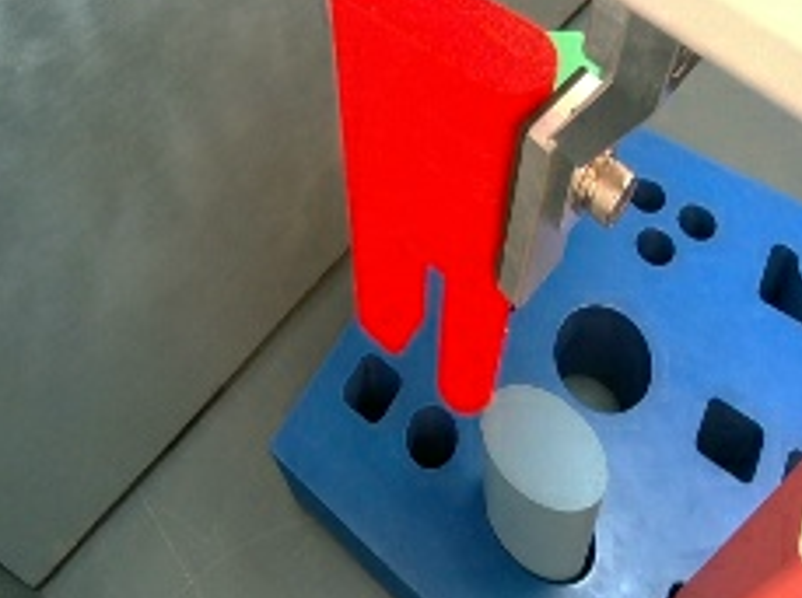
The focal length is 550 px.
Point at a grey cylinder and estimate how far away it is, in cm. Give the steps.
Position in the image: (544, 466)
Edge pixels: (485, 482), (604, 482)
Apparent span = 604 − 485 = 119 px
Physical span ≈ 4.1 cm
Depth = focal length × physical span ÷ apparent span = 550 × 4.1 ÷ 119 = 18.9 cm
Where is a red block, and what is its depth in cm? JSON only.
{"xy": [439, 82], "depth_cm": 11.3}
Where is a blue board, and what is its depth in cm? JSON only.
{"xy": [719, 361], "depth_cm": 24.2}
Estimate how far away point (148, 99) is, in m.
0.288
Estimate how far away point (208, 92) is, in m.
0.302
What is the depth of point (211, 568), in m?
0.269
